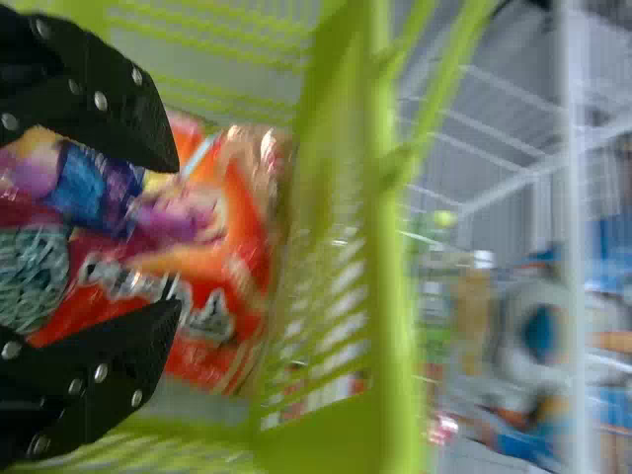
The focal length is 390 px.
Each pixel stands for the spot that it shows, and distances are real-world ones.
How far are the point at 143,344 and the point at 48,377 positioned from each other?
0.113ft

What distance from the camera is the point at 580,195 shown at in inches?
7.77

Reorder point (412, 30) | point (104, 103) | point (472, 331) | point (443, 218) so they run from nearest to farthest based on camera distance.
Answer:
point (104, 103)
point (412, 30)
point (472, 331)
point (443, 218)

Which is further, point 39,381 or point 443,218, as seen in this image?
point 443,218

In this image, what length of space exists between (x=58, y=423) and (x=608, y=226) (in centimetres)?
44.6

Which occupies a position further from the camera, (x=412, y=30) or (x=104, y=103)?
(x=412, y=30)

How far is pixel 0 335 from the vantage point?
0.301 ft

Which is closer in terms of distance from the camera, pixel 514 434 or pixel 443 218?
pixel 514 434

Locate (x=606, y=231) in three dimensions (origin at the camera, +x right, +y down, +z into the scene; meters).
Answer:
(0.275, -0.003, 0.370)

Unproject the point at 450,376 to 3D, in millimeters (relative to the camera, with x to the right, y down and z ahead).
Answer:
(140, 154, 418)

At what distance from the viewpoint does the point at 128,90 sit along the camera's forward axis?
0.13 meters

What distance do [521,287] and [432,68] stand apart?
0.28 m

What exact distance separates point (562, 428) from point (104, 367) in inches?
13.48

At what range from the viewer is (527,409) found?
0.33 m

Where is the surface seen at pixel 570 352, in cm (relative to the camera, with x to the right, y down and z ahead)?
(10.8, 5.1, 16.7)

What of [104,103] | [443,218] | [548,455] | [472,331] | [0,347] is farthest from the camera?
[443,218]

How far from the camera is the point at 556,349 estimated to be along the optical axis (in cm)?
34.6

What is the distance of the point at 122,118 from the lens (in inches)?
5.16

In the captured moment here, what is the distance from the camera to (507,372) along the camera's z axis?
36.4cm

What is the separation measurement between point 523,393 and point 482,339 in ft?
0.23

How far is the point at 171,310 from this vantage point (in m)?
0.16

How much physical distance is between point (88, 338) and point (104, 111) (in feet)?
0.24

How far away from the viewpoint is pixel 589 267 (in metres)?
0.35
